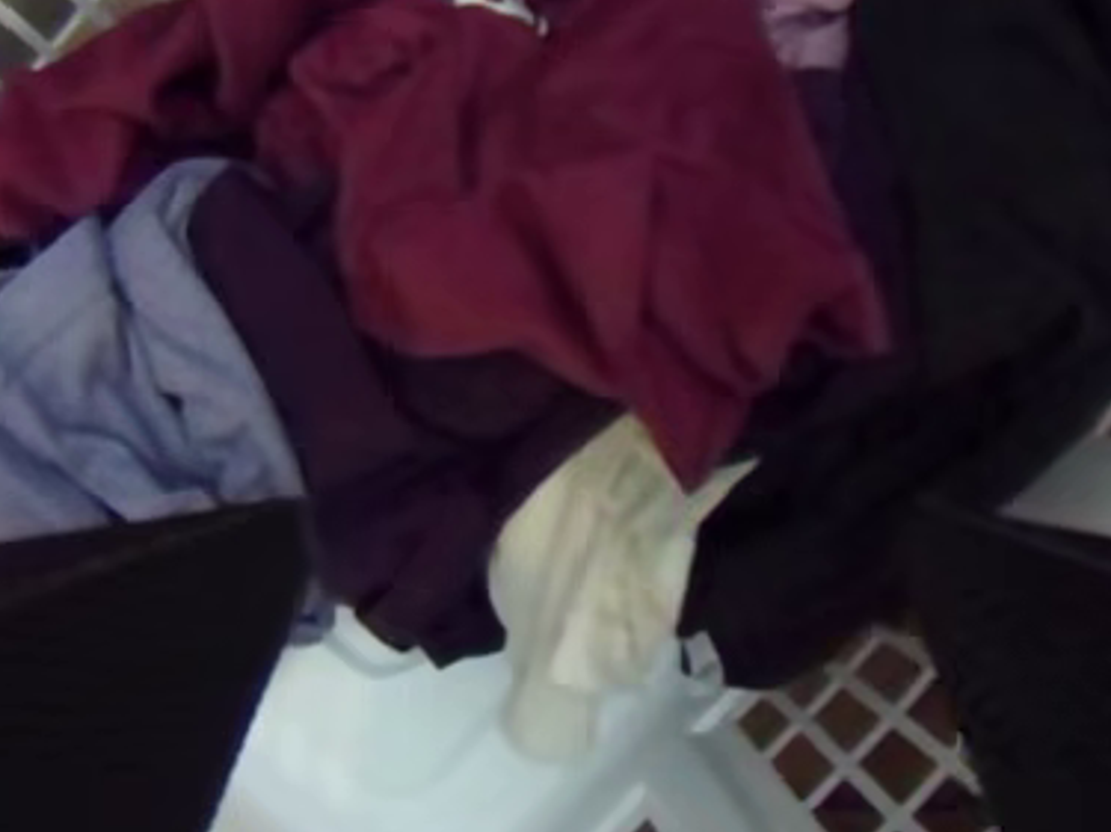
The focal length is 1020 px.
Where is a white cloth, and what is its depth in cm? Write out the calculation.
Location: (588, 569)
Edge pixels: (497, 548), (673, 625)
Apparent size = √((673 − 497)² + (625 − 548)²) = 192 px
Real size ≈ 5.2 cm
Distance = focal length × real size / apparent size = 1020 × 5.2 / 192 = 27.6 cm
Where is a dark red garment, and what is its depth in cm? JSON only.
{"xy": [460, 37], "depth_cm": 29.5}
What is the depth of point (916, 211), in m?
0.258
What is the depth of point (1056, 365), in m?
0.249
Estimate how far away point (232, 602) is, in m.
0.089
